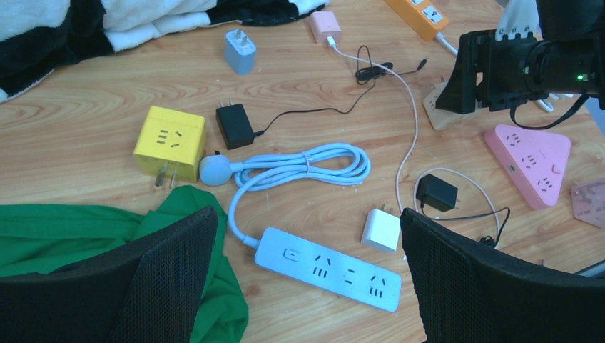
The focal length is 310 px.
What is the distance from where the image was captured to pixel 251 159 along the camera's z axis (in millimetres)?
379

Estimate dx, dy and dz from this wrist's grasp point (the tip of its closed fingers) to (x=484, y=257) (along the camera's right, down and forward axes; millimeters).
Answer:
(50, 5, -64)

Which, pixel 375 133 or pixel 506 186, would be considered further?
pixel 506 186

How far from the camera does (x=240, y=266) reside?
346mm

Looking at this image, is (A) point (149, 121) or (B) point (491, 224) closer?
(A) point (149, 121)

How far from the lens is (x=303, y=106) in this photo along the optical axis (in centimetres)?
44.8

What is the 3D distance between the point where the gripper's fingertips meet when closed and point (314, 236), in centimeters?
24.0

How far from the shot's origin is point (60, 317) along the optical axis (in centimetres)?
5.8

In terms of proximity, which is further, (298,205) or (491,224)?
(491,224)

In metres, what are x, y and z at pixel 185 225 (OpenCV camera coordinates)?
(-0.047, 0.019, 0.117)

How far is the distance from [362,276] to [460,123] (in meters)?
0.33

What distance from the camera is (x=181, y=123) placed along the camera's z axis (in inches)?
12.83

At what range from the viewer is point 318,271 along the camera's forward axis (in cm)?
34.0

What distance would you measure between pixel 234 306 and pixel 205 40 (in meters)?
0.36

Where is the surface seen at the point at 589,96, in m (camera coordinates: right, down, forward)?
(0.294, -0.082, 0.318)

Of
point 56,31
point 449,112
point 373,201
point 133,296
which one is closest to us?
point 133,296

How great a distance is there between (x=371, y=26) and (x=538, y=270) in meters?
0.56

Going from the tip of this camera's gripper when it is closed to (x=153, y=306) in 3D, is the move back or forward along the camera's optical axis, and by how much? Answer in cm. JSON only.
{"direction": "back", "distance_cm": 5.7}

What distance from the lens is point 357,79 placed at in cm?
49.3

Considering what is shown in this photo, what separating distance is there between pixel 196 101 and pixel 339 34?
0.837 feet

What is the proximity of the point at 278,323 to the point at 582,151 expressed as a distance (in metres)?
0.65

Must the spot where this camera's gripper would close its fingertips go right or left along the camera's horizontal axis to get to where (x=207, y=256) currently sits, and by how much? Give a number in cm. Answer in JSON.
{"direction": "left", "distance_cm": 4.5}

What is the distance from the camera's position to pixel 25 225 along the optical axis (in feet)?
0.96

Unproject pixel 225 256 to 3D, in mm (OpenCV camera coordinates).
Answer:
(-90, 89, 334)

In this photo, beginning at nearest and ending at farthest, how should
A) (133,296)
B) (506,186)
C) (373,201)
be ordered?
(133,296)
(373,201)
(506,186)

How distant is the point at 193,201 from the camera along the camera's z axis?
13.07 inches

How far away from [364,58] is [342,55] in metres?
0.04
